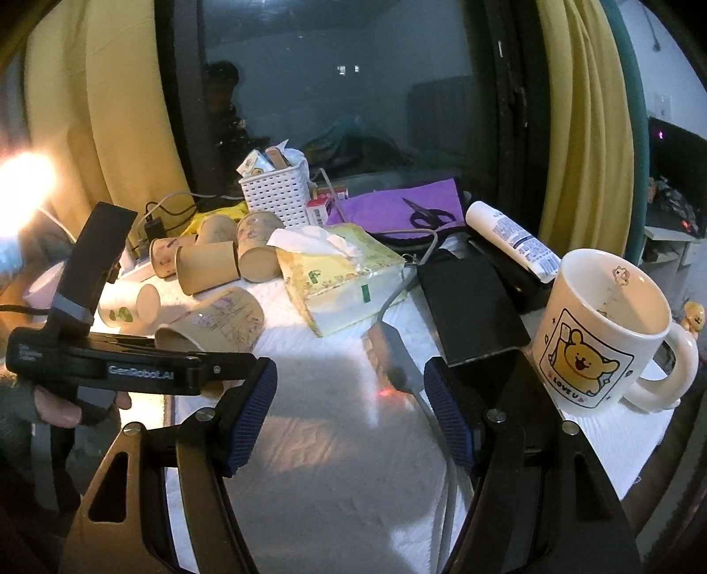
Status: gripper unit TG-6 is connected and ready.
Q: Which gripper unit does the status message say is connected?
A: The status message says gripper unit TG-6 is connected.
Q: does the spot at (372, 84) exceed 87 centimetres in distance from the camera
A: Nope.
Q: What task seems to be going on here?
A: Someone seems to be using hand-held grippers to handle or tidy things on a cluttered table.
Q: Tell me the distance between the camera and the black box at (469, 305). Answer in a sentence.
A: The z-distance from the camera to the black box at (469, 305) is 21.2 centimetres.
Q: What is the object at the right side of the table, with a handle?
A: It is a white mug with a cartoon bear on it.
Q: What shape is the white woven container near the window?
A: Roughly a box, open at the top
Q: What's the length of the vector from the black box at (469, 305) to the point at (513, 239)? Answer in a sentence.
A: The 3D distance between the black box at (469, 305) and the point at (513, 239) comes to 8.8 centimetres.
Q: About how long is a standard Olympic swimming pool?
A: 50 metres
